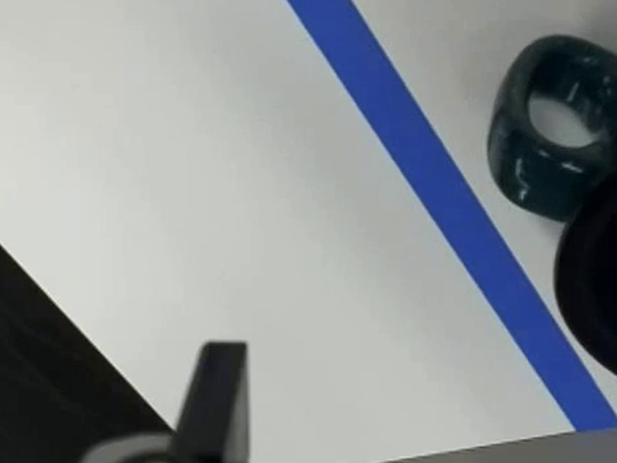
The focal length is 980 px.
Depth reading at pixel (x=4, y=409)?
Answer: 2056 mm
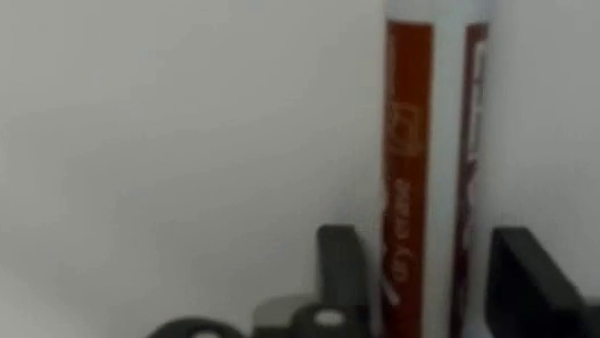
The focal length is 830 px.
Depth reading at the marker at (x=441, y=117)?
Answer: 150 mm
